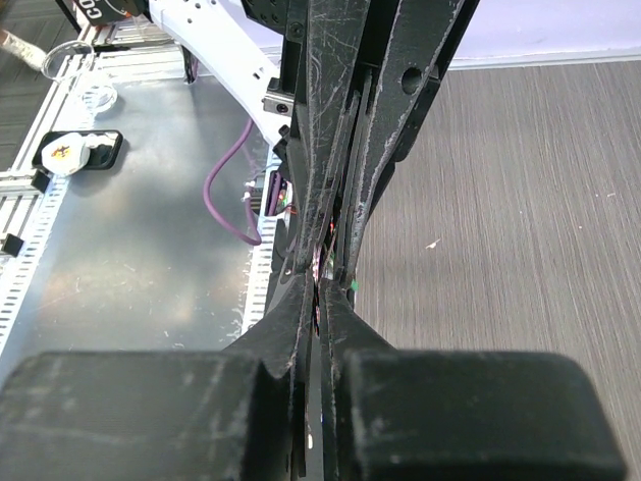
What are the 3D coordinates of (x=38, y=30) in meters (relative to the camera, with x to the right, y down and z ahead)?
(-1.610, -1.201, 2.259)

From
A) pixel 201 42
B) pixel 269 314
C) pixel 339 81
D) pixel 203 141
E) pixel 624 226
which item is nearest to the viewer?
pixel 269 314

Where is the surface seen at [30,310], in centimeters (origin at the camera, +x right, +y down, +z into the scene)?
(-41.0, 9.8, 56.1)

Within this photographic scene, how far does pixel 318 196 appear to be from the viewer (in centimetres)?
14.7

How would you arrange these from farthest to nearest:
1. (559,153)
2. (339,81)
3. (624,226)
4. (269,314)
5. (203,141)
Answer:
(203,141), (559,153), (624,226), (339,81), (269,314)

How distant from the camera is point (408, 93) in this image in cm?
14.1

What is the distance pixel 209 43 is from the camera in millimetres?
417

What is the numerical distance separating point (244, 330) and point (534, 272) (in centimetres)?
36.7

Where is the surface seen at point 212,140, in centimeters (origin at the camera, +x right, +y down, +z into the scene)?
(-17.6, -16.4, 65.1)

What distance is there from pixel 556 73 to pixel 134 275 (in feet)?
2.31

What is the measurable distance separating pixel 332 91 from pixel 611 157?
1.845 feet

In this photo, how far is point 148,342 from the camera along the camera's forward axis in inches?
20.25

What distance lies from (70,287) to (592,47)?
910 millimetres

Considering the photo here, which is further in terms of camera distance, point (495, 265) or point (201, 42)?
point (495, 265)

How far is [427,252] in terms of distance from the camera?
516mm

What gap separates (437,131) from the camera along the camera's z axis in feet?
1.96

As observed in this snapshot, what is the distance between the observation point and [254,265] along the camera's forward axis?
541mm

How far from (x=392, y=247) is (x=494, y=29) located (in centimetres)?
43.5

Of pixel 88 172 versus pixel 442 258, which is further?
pixel 88 172

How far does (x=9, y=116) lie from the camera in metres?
1.96

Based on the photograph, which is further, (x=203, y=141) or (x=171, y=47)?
(x=171, y=47)

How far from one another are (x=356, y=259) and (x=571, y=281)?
43.3 cm

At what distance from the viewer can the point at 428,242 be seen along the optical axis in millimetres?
522
